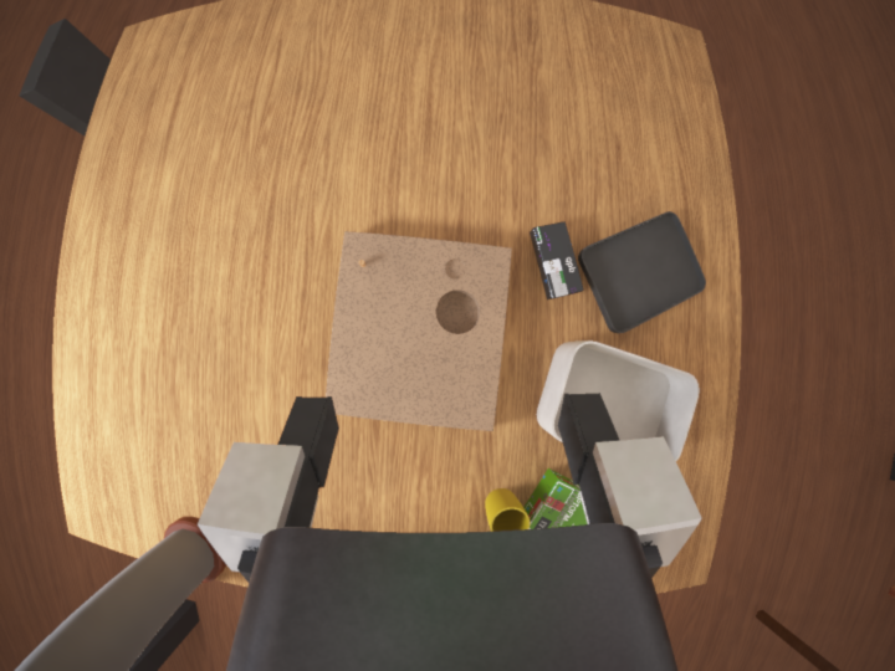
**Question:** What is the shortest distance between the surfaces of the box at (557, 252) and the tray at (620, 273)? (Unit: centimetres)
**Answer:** 1.1

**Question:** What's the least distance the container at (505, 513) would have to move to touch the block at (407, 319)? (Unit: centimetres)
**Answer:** 7.2

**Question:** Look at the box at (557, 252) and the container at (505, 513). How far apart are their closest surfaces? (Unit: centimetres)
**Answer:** 21.4

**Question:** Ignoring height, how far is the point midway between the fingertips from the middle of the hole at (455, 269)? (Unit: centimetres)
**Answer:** 9.9

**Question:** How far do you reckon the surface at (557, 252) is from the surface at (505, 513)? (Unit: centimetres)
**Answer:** 29.6

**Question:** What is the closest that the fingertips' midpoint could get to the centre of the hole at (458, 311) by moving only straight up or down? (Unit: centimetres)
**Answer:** 5.7

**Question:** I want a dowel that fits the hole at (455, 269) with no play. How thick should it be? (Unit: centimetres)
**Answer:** 2.1

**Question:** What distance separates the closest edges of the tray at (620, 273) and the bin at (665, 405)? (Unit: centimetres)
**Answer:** 2.4

